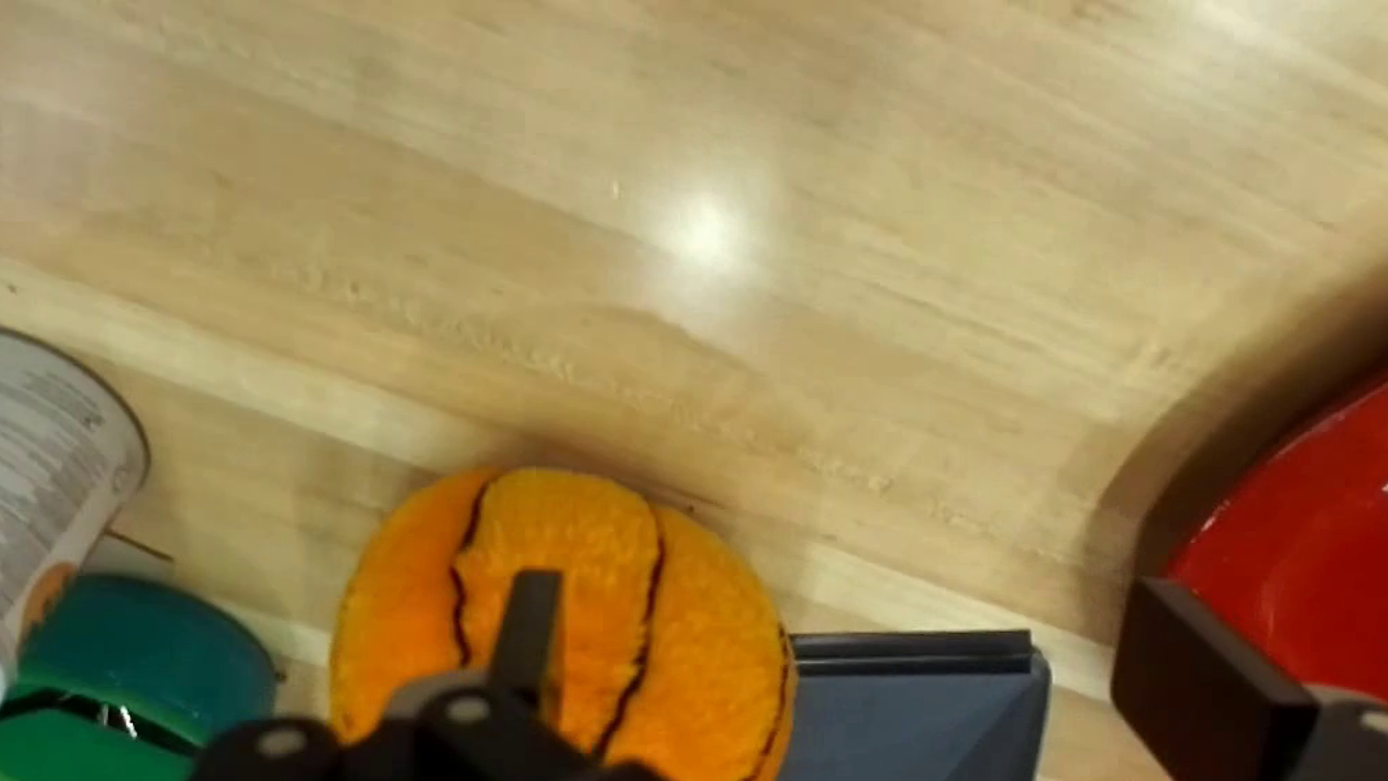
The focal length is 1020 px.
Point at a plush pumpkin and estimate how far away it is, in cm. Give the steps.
Position in the image: (679, 655)
Endpoints: (350, 583), (795, 677)
Size in the image = √((795 - 350)² + (677 - 583)²) = 455 px
Real size ≈ 12.5 cm
Distance from the camera = focal length · real size / size in the image = 1020 · 12.5 / 455 = 28.0 cm
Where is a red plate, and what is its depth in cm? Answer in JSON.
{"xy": [1362, 558], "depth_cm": 28.5}
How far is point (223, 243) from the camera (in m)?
0.269
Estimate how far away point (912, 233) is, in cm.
24.2
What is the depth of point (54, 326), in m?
0.295
